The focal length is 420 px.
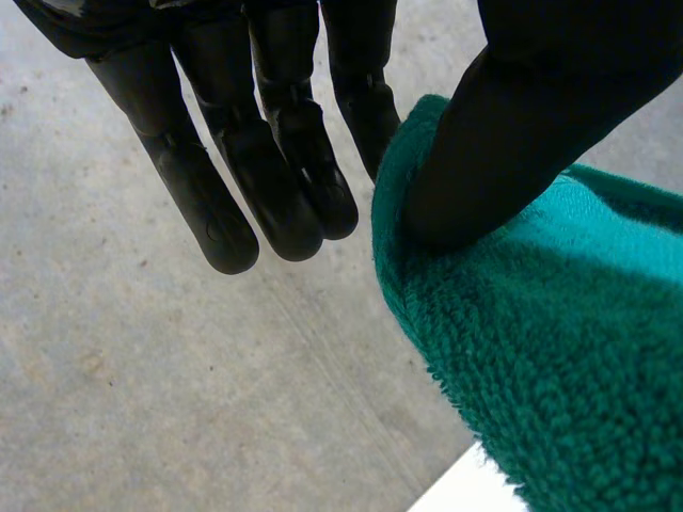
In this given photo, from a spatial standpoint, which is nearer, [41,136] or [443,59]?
[41,136]

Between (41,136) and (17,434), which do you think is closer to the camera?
(17,434)

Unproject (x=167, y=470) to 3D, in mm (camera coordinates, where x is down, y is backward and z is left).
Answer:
(264, -519, 219)

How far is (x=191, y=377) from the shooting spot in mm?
552

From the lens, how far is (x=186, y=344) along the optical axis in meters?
0.56

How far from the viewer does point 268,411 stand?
56.5cm

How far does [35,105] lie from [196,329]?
391mm

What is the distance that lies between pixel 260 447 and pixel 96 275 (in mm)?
315

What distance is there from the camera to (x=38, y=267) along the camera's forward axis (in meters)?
0.54

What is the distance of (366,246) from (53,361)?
44.5 centimetres

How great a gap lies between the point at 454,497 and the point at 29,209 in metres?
0.67

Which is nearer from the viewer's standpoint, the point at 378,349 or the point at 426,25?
the point at 378,349

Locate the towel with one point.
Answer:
(554, 351)

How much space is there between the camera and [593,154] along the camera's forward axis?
0.82 m

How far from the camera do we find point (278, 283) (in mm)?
610

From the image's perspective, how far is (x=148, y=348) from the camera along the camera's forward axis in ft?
1.79

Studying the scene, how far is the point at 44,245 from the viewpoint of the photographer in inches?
21.46

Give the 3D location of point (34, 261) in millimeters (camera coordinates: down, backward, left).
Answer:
(3, -538, 399)
